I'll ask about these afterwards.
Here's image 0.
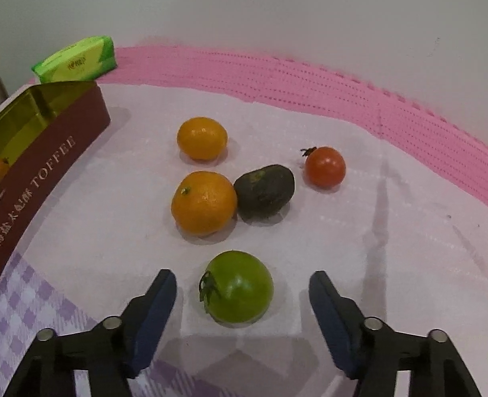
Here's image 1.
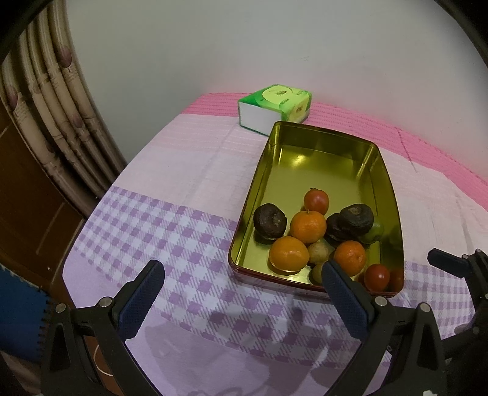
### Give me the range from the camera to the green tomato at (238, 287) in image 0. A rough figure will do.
11 cm

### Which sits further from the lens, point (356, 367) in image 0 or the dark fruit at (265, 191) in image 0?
the dark fruit at (265, 191) in image 0

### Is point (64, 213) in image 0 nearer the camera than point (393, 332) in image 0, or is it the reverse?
point (393, 332) in image 0

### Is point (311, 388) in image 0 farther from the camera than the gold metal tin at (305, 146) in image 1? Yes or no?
no

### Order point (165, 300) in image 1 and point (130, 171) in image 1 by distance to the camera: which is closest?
point (165, 300) in image 1

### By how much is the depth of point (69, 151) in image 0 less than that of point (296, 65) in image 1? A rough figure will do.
16 cm

